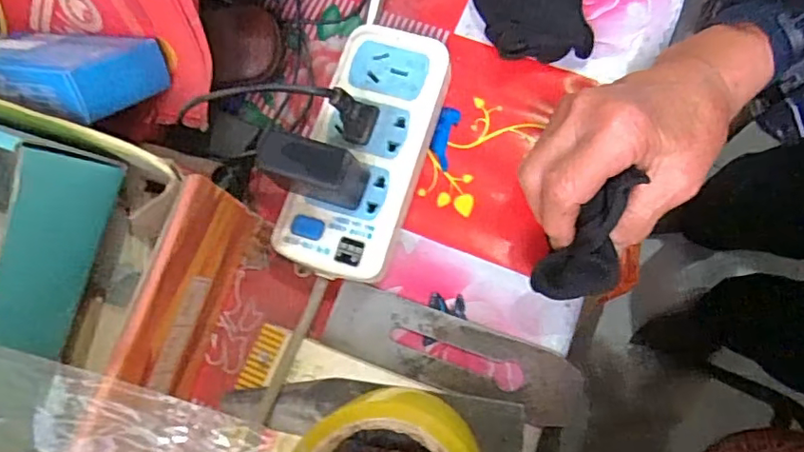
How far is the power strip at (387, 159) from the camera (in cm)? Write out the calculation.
Edges: (413, 33), (319, 276)
Actual span ~ 17.4 cm
Span in the image = sqrt((413 - 319)**2 + (276 - 33)**2) = 261 px
Focal length ~ 560 px
Depth = focal length * actual span / span in the image = 560 * 17.4 / 261 = 37.3 cm
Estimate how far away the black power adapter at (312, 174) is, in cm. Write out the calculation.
Edges: (256, 150), (366, 187)
Actual span ~ 7.0 cm
Span in the image = sqrt((366 - 256)**2 + (187 - 150)**2) = 116 px
Depth = focal length * actual span / span in the image = 560 * 7.0 / 116 = 33.8 cm
